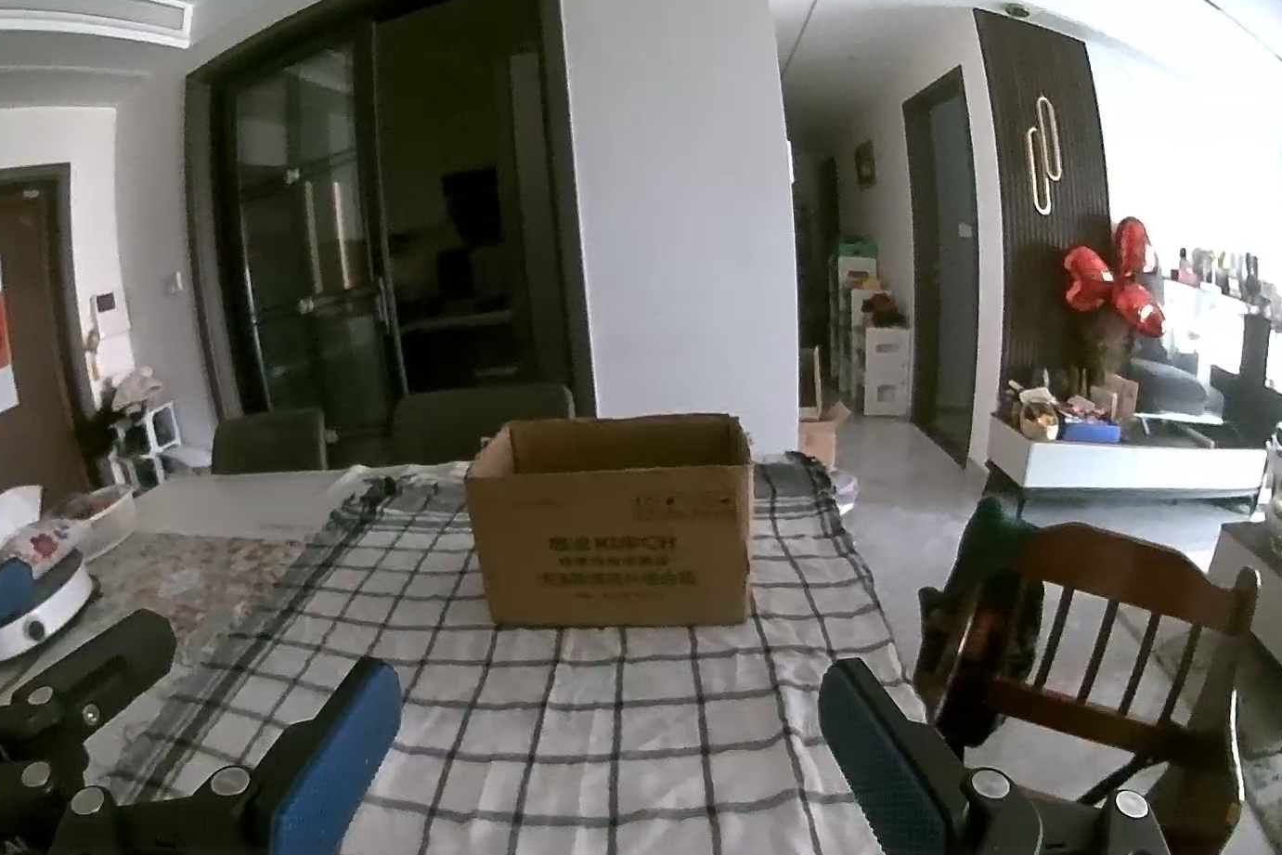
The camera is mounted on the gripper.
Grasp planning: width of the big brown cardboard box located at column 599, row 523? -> approx. 22.4 cm
